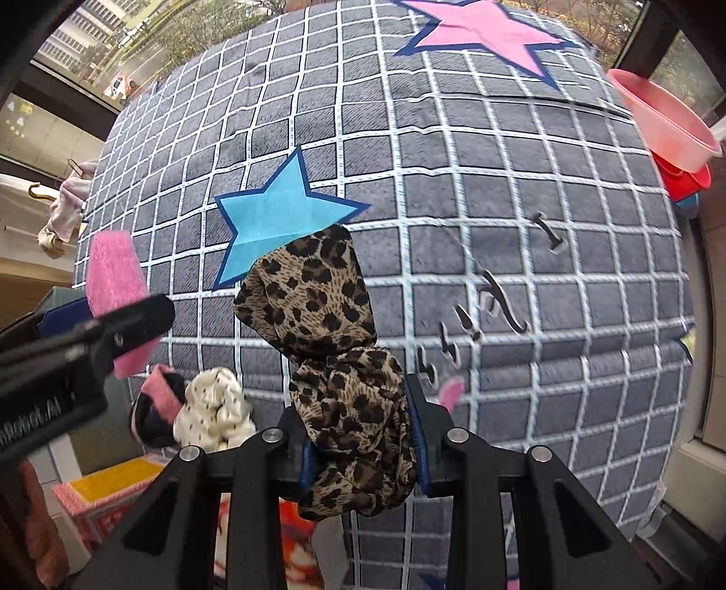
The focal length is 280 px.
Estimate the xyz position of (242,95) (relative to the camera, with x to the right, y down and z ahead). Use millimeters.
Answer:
(-137, -237, 218)

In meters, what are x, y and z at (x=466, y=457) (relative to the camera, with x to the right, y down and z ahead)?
(0.029, 0.042, 0.067)

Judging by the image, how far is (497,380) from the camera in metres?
0.163

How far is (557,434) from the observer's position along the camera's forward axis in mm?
151

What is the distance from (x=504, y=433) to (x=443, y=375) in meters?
0.062

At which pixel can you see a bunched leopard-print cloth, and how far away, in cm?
[336, 344], 9.3 cm

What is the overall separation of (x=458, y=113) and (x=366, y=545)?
0.362 m

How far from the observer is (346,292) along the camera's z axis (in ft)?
0.314

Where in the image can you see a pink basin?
[662, 118]

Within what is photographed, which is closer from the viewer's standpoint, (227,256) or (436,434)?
(436,434)

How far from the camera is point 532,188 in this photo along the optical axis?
162mm

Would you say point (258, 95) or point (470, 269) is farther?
point (258, 95)

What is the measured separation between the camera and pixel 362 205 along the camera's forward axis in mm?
187

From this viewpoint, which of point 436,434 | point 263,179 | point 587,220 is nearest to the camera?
point 436,434

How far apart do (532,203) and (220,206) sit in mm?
253

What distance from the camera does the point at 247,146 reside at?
0.210 m

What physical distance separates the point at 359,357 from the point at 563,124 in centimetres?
25.1

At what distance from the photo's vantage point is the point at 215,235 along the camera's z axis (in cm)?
21.2

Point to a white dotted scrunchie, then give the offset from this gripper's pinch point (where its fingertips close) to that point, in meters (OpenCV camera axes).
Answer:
(213, 410), offset (-0.115, 0.039, 0.047)

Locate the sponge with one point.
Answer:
(113, 268)

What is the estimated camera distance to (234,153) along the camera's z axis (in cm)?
21.2
